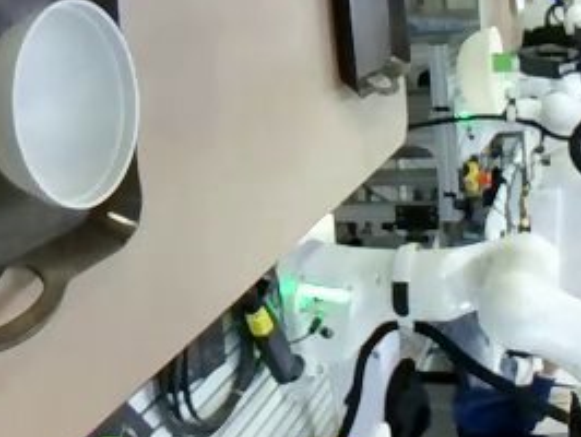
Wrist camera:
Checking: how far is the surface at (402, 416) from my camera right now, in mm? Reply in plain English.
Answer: Maybe 2812 mm.
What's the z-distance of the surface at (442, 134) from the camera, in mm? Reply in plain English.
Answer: It's roughly 2801 mm from the lens.
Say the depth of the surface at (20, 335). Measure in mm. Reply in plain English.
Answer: I'd estimate 404 mm.
